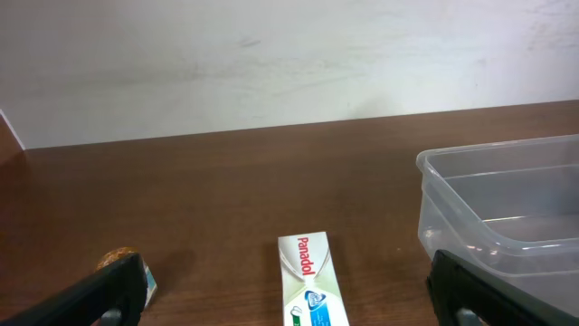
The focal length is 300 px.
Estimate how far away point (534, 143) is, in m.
0.290
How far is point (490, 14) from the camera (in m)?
0.536
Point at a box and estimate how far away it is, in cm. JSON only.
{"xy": [312, 297], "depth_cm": 23.9}
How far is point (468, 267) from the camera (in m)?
0.079
